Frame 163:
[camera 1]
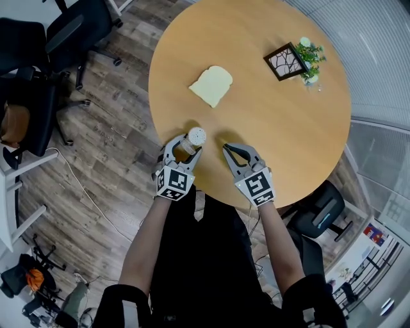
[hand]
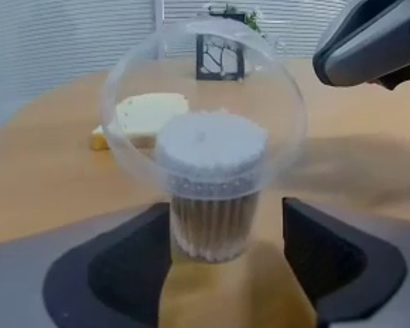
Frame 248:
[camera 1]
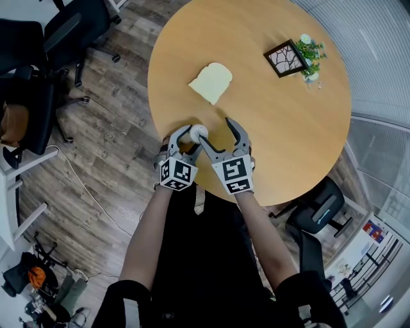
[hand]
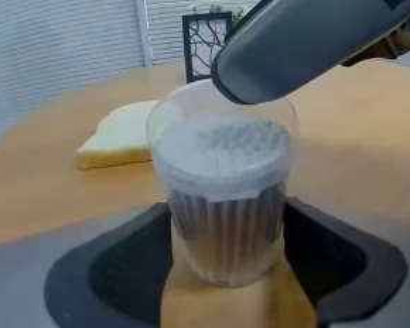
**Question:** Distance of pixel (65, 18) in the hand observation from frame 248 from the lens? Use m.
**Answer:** That's 0.687 m.

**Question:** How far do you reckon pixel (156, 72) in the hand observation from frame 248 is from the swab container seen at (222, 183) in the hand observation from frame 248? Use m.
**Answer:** Straight line: 0.630 m.

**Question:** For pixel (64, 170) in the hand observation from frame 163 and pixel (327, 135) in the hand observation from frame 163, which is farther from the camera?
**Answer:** Looks like pixel (327, 135) in the hand observation from frame 163.

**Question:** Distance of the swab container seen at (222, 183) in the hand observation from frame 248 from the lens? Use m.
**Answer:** 0.071 m.

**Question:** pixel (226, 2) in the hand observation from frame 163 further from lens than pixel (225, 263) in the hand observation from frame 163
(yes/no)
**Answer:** yes

